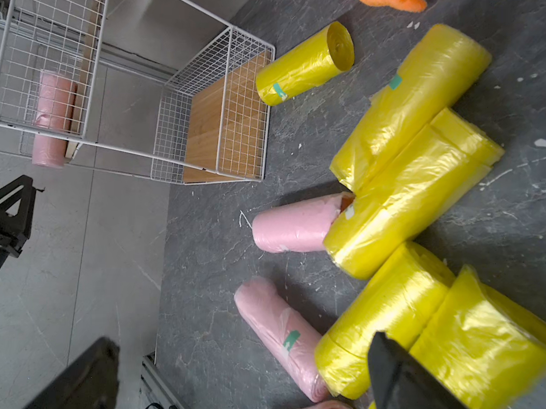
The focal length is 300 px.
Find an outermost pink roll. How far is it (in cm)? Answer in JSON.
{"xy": [287, 336], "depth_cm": 31.3}
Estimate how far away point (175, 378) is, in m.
0.611
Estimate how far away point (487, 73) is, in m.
0.235
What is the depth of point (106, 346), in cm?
8.8
